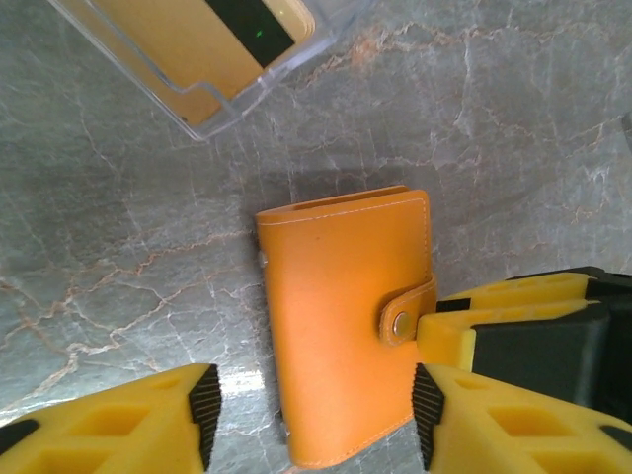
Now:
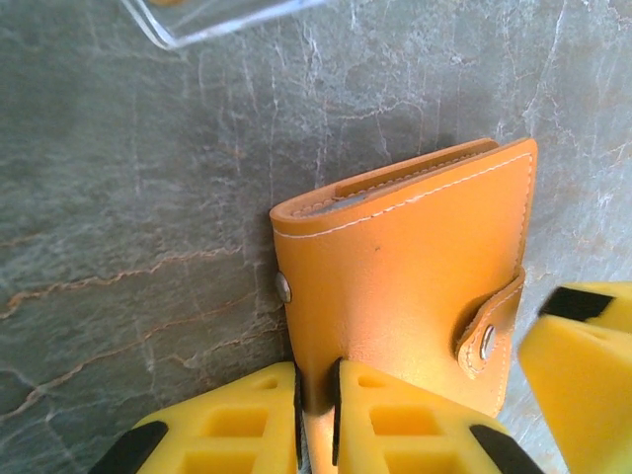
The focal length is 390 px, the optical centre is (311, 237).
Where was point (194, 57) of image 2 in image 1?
[212, 141]
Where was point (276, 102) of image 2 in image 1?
[257, 153]
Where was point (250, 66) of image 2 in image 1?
[240, 139]
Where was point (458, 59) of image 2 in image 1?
[377, 103]
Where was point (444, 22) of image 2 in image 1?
[359, 86]
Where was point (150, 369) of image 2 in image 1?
[213, 296]
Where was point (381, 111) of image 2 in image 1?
[326, 144]
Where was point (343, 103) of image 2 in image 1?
[298, 145]
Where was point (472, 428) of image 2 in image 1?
on the gripper
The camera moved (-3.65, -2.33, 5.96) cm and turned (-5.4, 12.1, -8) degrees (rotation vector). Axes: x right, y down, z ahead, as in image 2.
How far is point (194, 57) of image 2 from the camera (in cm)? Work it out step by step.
Match in image 1: (212, 141)
Lens distortion: small
With the camera's turn undone = (212, 141) rotated by (5.4, -12.1, 8) degrees = (133, 71)
Parallax in x = 133 - 194 = -61 px
Pixels from centre = 133 - 311 = -178 px
Depth = (focal length * move right - pixels from centre * move ahead) / parallax = (390 * (-3.65) - (-178) * 5.96) / (-61) = (-1423.5 - (-1060.88)) / (-61) = -362.62 / (-61) = 5.9 cm
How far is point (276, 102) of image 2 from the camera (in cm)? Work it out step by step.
Match in image 1: (257, 153)
Lens distortion: small
With the camera's turn undone = (257, 153) rotated by (5.4, -12.1, 8) degrees = (183, 95)
Parallax in x = 183 - 276 = -93 px
Pixels from centre = 183 - 311 = -128 px
Depth = (focal length * move right - pixels from centre * move ahead) / parallax = (390 * (-3.65) - (-128) * 5.96) / (-93) = (-1423.5 - (-762.88)) / (-93) = -660.62 / (-93) = 7.1 cm
